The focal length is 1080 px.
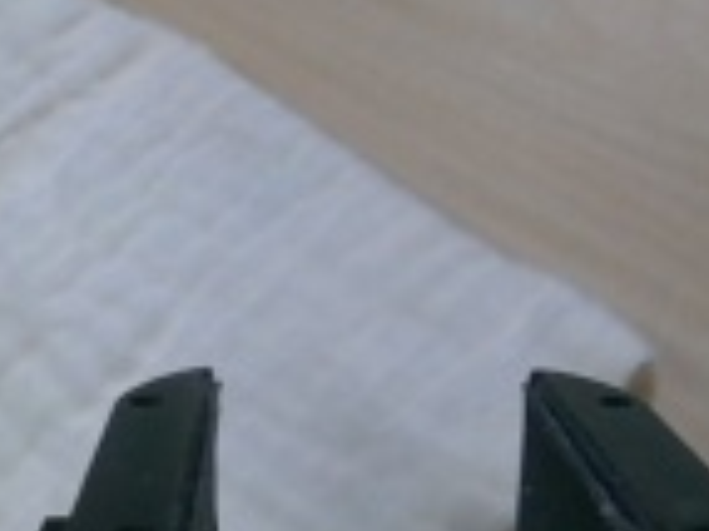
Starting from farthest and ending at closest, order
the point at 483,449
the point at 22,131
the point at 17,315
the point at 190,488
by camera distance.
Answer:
the point at 22,131 > the point at 17,315 > the point at 483,449 > the point at 190,488

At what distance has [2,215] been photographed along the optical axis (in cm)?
18.2

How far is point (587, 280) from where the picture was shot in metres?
0.162

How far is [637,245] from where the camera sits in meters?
0.165

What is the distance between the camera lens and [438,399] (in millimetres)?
152

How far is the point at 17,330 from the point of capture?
0.553 ft

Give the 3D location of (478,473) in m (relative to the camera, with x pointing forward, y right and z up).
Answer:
(0.144, 0.016, -0.028)

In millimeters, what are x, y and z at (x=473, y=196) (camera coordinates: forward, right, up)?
(174, 18, 11)

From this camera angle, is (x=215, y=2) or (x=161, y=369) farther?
(x=215, y=2)

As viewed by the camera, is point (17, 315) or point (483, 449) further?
point (17, 315)

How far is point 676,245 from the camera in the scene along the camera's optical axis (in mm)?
164

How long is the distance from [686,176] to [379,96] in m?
0.052

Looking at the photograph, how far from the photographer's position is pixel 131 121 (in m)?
0.191

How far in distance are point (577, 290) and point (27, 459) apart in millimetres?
84

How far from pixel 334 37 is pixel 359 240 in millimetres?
48

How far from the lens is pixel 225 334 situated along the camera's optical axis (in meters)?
0.163

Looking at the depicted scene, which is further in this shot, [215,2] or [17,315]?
[215,2]

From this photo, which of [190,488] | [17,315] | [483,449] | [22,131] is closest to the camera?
[190,488]

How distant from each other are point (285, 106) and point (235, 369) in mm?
53

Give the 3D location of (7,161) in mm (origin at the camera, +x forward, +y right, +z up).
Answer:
(188, -61, 18)

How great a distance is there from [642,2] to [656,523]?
0.141 m

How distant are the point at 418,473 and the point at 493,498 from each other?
0.034 ft

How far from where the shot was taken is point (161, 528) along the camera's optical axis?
73 mm
